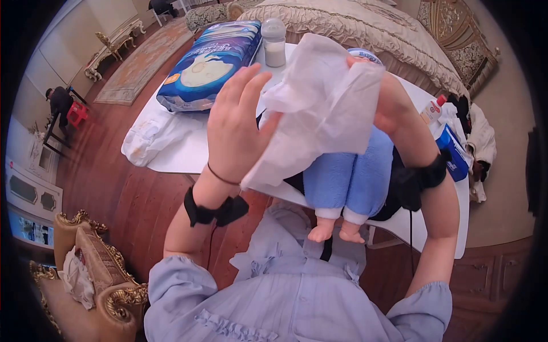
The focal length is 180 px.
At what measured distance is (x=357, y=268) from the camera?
15.55 inches

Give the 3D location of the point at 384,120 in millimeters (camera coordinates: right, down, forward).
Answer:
(135, -63, 176)

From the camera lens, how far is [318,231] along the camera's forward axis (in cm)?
28.1

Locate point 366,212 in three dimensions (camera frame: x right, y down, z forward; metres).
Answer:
(0.167, 0.073, 0.280)

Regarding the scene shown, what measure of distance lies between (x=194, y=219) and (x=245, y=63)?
0.389m

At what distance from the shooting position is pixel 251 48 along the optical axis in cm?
40.2

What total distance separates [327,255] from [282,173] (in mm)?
264

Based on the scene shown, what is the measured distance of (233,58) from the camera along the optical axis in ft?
1.162

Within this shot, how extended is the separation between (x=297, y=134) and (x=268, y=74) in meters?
0.152

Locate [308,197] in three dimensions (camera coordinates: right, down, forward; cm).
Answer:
(6.5, 4.8, 32.4)

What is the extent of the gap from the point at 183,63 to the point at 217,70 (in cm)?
14.6

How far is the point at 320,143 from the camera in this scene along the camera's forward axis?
0.230m

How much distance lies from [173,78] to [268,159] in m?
0.340

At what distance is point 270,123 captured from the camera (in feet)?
0.738

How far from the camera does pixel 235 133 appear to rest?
0.188 metres

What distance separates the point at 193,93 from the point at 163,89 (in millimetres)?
113

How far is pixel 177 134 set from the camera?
0.400m

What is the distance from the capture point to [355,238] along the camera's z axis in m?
0.300
